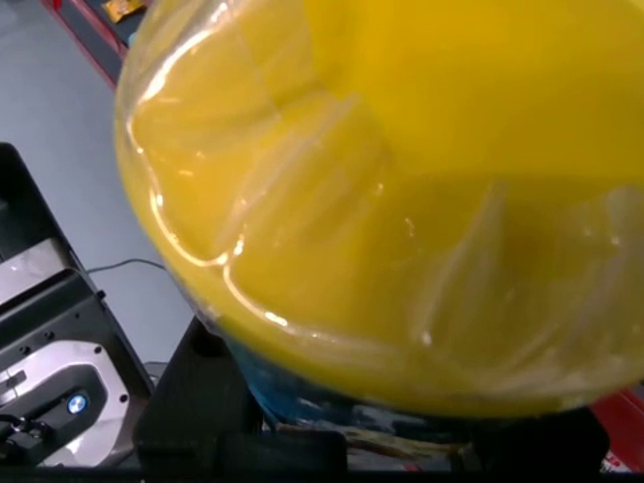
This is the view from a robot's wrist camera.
Am I right that point (627, 415) is closer to the camera than point (2, 358), or not? (Y/N) -> Y
Say the depth of point (31, 404). Use inches. Leave out the unit. -> 16.6
What distance is there between point (31, 404) and point (120, 346) (inches)? Leave out the unit. -> 3.7
